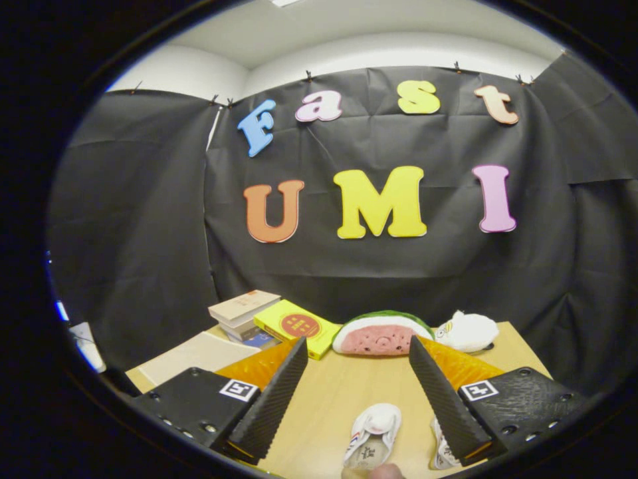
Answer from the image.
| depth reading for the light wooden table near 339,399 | 36.0 centimetres |
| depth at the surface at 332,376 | 46.2 centimetres |
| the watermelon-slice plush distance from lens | 51.1 centimetres |
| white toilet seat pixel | Can't see any white toilet seat |
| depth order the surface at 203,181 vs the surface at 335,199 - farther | The surface at 203,181 |
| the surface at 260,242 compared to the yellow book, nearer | The yellow book |
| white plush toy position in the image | 469,330 |
